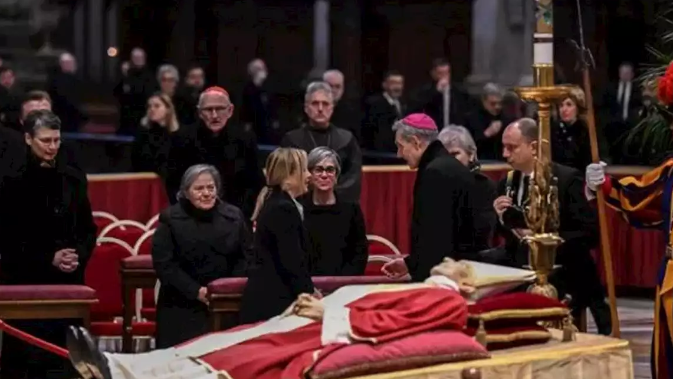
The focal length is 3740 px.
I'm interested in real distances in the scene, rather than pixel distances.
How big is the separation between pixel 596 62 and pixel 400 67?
3.64 metres

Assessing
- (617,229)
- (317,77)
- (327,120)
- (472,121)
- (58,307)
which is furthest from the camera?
(317,77)

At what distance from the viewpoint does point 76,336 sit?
13903 mm

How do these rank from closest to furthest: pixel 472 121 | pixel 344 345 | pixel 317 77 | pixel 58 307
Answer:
1. pixel 344 345
2. pixel 58 307
3. pixel 472 121
4. pixel 317 77

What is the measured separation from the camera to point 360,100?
147 ft

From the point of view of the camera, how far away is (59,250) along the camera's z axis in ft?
63.8

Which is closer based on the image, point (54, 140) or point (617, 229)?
point (54, 140)

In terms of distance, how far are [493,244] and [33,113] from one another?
338 cm

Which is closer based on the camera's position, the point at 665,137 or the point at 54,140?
the point at 54,140

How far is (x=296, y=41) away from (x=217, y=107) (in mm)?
24522

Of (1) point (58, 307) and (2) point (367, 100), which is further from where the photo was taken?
(2) point (367, 100)

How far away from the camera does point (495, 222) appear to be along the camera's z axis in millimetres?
18723

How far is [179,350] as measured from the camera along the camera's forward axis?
14.7 metres

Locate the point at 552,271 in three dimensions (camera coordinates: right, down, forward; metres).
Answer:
(0.93, 0.35, 16.15)

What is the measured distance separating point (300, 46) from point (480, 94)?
16.2 ft

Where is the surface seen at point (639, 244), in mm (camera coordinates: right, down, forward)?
(2362, 426, 29246)

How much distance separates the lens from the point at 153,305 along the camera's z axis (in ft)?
73.3

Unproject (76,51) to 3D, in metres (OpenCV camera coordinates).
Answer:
(-3.42, -1.82, 49.26)

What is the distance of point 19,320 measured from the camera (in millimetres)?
18901

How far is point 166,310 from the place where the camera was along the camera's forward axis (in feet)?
65.9

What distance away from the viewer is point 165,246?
65.5 ft

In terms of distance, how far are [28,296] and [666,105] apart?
379 centimetres

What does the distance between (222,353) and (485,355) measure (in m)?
1.04
